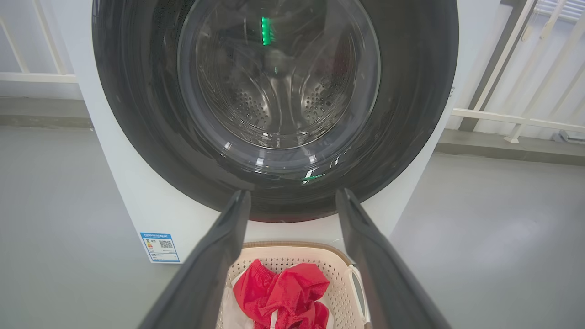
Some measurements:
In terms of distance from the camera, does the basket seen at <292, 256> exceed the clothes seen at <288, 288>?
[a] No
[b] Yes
[b] Yes
